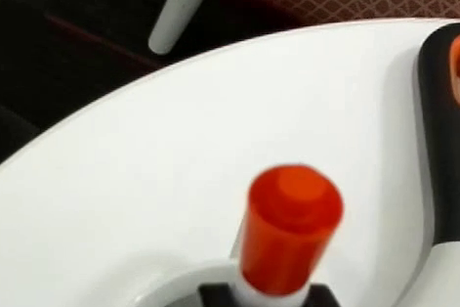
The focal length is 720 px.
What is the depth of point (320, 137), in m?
0.344
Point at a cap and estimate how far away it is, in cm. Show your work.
Position in the image: (293, 217)
Edge pixels: (247, 209), (323, 250)
Size in the image = sqrt((323 - 247)^2 + (250 - 209)^2) = 86 px
True size: about 1.6 cm
Distance = focal length * true size / size in the image = 720 * 1.6 / 86 = 13.4 cm
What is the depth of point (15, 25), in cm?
112.9
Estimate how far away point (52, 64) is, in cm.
111.7
